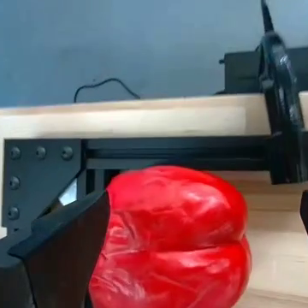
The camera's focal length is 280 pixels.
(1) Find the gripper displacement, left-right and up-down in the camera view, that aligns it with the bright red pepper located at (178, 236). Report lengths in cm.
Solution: 1.2 to the left, then 1.2 down
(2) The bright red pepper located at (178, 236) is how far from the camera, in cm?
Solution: 11.0
